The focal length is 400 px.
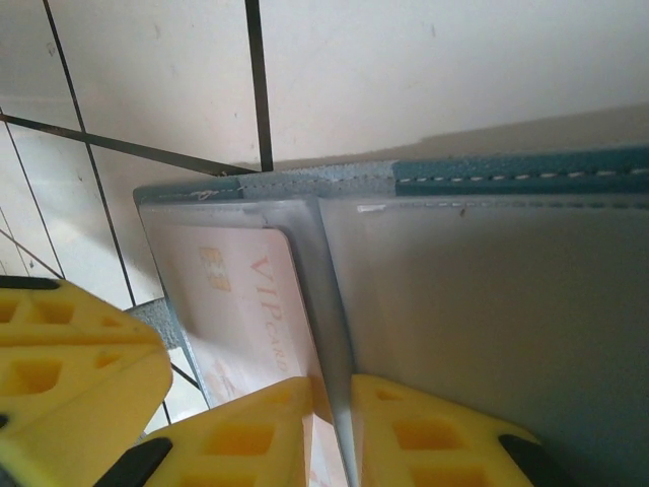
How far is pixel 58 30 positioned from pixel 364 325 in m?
0.139

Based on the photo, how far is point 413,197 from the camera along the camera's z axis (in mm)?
65

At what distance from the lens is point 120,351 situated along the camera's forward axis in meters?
0.100

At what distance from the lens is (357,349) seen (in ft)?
0.283

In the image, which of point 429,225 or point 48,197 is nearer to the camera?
point 429,225

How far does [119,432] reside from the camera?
3.77 inches

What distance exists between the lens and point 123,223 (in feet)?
0.510

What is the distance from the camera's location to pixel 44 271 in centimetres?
28.2

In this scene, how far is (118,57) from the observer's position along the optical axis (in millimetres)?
113

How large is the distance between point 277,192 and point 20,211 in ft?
0.833

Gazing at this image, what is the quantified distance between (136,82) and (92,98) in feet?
0.107

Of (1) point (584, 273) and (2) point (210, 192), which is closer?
(1) point (584, 273)

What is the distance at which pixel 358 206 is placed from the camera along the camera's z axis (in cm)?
7.3

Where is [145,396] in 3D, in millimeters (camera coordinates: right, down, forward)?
(-46, 38, 102)

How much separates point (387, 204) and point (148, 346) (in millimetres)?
75

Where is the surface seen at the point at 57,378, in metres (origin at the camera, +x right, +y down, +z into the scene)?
(-0.062, 0.030, 0.092)

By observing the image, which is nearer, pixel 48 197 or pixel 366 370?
pixel 366 370
